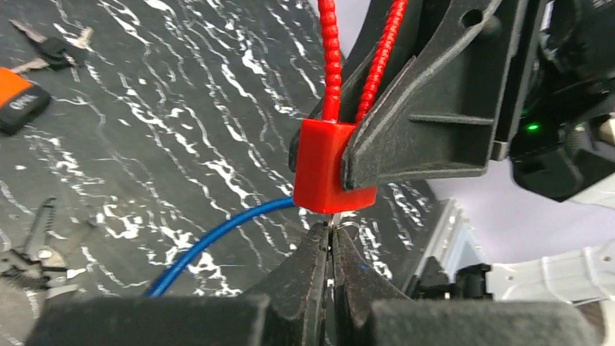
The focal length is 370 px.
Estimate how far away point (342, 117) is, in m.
0.148
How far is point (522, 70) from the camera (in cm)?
16.2
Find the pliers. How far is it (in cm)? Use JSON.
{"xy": [32, 264], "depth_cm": 29.7}
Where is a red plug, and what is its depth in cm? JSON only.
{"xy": [320, 196], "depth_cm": 12.2}
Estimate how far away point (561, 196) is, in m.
0.268
